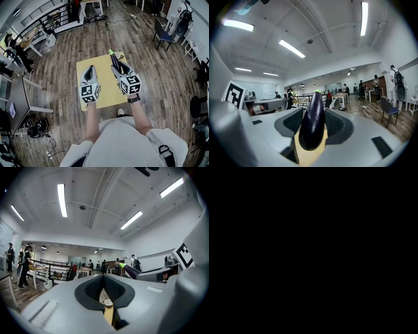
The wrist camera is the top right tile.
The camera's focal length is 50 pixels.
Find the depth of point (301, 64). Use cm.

389.4 centimeters.

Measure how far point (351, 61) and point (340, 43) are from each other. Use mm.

1150 millimeters.

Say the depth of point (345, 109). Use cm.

219.0 centimeters.

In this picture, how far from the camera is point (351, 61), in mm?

2127 millimeters.

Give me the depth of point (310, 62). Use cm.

347.0 centimeters.

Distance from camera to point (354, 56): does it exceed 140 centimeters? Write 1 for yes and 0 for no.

1

